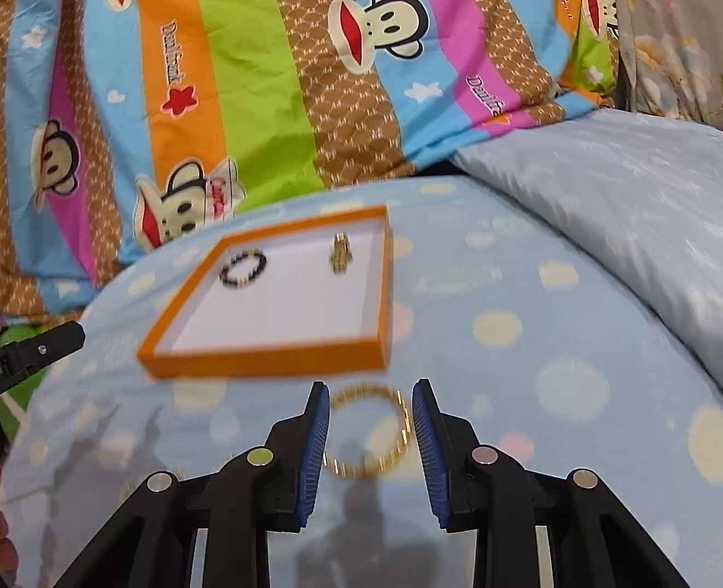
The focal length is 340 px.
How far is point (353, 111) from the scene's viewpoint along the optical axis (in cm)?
51.7

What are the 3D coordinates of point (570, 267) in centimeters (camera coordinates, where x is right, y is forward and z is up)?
(18.4, 26.0, 2.5)

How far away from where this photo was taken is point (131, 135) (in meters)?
0.452

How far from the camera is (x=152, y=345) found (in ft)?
0.852

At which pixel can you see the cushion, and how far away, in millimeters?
(560,379), 179 millimeters

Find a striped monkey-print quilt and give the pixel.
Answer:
[259, 78]

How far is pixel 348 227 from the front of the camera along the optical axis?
14.86 inches

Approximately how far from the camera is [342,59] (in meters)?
0.509

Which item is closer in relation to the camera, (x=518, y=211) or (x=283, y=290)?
(x=283, y=290)

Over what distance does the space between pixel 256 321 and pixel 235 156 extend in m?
0.349

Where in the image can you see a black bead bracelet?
(243, 268)

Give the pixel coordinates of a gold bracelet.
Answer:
[368,434]

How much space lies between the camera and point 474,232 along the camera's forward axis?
339 mm

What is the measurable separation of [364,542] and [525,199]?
363 millimetres

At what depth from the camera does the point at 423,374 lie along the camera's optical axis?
20.9 centimetres

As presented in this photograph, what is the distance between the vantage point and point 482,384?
0.192m

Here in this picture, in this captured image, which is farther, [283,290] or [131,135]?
[131,135]

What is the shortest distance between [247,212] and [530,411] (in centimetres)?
48.0

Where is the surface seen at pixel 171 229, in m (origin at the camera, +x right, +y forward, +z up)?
(-0.323, 0.505, 0.113)

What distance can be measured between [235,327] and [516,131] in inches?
21.32

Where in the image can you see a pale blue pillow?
[669,226]

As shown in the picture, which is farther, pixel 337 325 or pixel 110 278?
pixel 110 278
